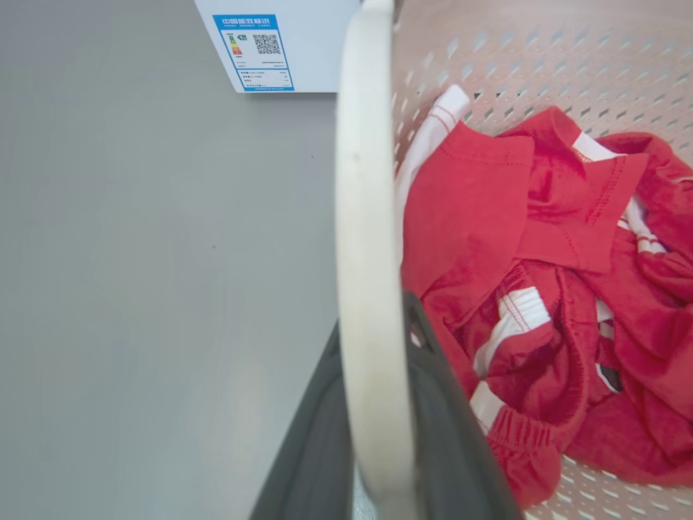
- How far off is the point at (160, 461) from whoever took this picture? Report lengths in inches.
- 8.1 in
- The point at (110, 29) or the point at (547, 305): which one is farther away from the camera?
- the point at (110, 29)
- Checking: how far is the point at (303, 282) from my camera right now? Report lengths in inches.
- 9.2 in
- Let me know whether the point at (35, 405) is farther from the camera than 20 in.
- no
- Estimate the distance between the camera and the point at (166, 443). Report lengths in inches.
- 8.2 in
